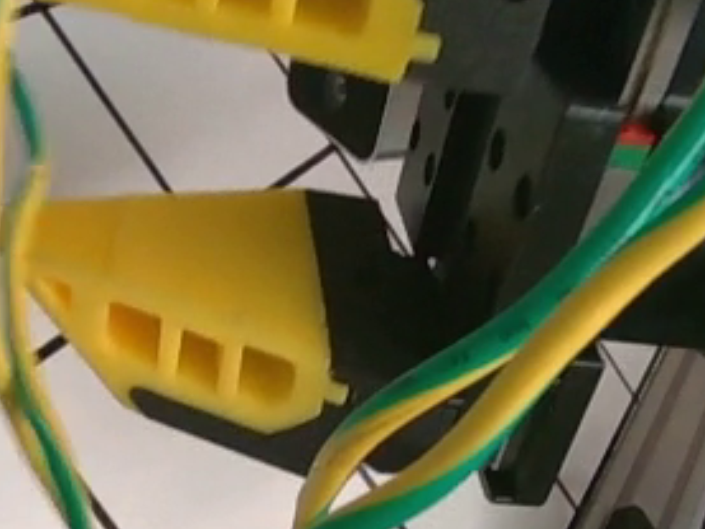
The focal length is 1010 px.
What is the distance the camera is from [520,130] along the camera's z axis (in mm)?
147

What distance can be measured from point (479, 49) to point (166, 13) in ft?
0.139

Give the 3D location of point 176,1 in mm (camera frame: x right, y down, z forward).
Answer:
(-24, -36, 136)

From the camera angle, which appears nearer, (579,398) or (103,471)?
(579,398)

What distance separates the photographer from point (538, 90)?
0.465 ft

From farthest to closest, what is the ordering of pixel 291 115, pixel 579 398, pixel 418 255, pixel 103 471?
pixel 291 115, pixel 103 471, pixel 418 255, pixel 579 398

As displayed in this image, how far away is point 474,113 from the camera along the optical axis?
17.5 cm

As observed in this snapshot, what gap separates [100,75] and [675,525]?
362mm

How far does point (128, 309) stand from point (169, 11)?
0.056m

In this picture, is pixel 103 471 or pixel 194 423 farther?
pixel 103 471

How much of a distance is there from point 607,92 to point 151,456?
214 mm

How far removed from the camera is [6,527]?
10.55 inches

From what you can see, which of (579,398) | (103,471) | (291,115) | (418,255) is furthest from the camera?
(291,115)

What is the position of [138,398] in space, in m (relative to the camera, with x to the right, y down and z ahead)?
(-0.037, 0.023, 0.171)

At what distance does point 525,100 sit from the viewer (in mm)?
146

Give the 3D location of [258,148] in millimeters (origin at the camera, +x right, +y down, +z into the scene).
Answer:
(-38, -46, 403)

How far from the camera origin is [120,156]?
350 millimetres

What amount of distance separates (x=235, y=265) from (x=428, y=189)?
4.0 cm

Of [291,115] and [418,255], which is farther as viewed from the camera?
[291,115]

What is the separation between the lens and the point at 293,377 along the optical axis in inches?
6.40

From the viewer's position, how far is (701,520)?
1.752 feet

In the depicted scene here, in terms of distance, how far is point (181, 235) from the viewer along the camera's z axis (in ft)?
0.577

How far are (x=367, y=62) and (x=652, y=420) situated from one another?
45.3cm
